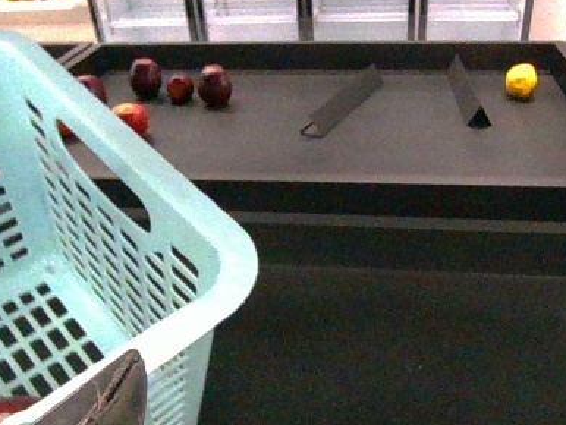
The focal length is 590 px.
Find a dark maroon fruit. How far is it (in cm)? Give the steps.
Location: (147, 72)
Opposite edges: (145, 57), (145, 98)
Size in pixels = 98 - 57 = 41 px
Actual size: about 9.1 cm
Depth = focal length * actual size / size in pixels = 590 * 9.1 / 41 = 131.0 cm
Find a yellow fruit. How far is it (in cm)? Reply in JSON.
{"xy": [521, 76], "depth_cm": 124.7}
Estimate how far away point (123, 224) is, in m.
0.37
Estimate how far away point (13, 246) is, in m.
0.49
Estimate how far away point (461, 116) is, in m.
1.19
